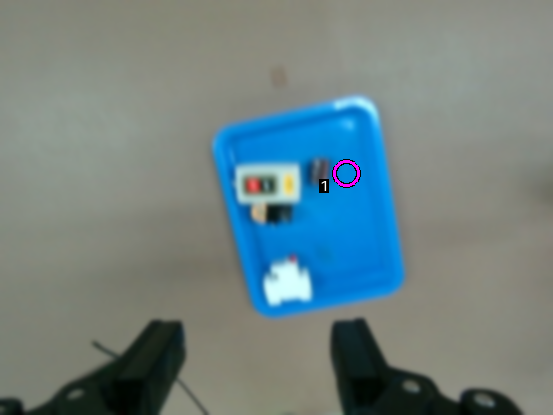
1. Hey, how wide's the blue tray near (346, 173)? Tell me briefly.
Maybe 26.5 centimetres.
